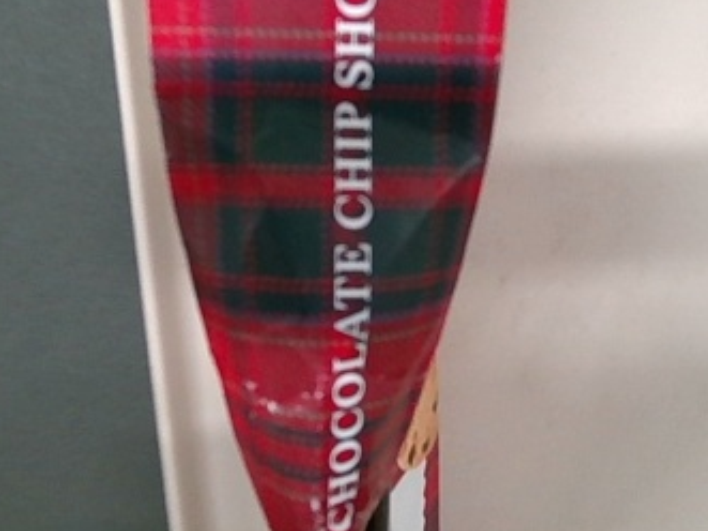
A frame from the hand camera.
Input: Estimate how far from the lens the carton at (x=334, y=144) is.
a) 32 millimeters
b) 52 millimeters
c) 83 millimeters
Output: c)
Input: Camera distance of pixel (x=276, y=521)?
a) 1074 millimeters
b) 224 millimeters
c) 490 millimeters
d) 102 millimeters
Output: d)
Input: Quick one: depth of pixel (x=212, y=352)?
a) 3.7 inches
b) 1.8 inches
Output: a)
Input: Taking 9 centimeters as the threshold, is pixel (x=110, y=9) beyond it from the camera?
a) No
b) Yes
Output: b)
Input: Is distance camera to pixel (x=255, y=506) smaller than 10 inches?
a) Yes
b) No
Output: a)
